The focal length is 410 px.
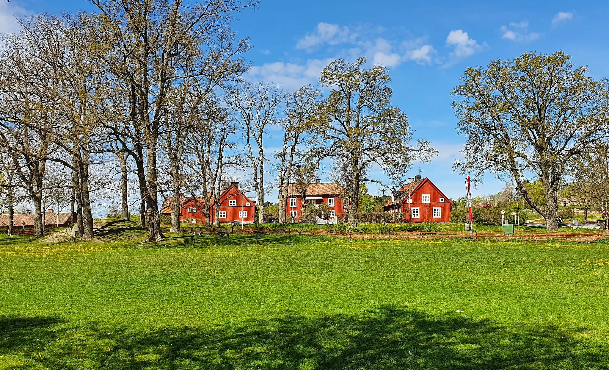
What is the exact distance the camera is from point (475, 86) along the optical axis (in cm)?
3994

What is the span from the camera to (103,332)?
7855 mm

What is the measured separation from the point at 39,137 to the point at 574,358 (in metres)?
30.9

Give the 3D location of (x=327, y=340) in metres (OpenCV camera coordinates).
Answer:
(0.42, 2.81, 7.35)

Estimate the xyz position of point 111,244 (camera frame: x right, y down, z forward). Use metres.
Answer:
(-13.35, 4.13, 28.19)

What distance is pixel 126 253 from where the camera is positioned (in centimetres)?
2320

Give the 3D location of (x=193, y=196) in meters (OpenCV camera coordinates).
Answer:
(-7.38, 0.77, 27.02)

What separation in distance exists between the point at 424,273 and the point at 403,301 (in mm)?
5067

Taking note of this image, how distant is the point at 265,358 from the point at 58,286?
28.9 ft

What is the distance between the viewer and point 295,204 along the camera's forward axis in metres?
73.9

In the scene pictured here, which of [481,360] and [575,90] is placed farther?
[575,90]

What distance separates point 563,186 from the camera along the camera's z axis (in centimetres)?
4247

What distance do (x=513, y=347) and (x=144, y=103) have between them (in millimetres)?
26888

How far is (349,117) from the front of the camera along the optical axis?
4019 centimetres

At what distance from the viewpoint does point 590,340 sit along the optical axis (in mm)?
7156

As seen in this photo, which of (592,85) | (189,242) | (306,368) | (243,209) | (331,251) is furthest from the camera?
(243,209)

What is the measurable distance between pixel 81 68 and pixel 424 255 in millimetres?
24444

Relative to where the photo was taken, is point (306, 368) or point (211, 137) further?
point (211, 137)

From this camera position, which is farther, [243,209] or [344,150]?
[243,209]

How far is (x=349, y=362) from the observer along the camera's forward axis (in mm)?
6395

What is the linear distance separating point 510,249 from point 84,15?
32110 millimetres

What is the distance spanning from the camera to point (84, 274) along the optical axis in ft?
48.3

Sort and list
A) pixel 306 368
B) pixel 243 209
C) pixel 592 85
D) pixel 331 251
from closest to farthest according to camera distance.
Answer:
pixel 306 368, pixel 331 251, pixel 592 85, pixel 243 209
